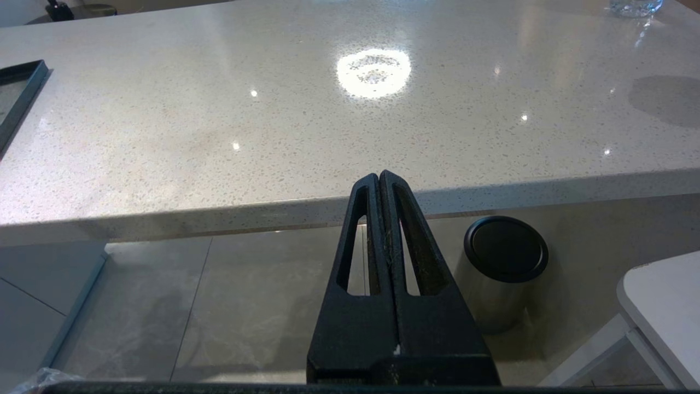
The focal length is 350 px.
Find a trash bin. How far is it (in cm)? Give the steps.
Position in the image: (506, 252)
Endpoints: (468, 275), (539, 274)
Span in pixels = sqrt((539 - 468)^2 + (275 - 274)^2) = 71 px
Physical span: about 16.5 cm
Depth = focal length * physical span / span in pixels = 350 * 16.5 / 71 = 81.3 cm
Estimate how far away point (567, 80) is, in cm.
43.0
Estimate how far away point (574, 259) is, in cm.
80.8
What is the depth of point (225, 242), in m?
1.349
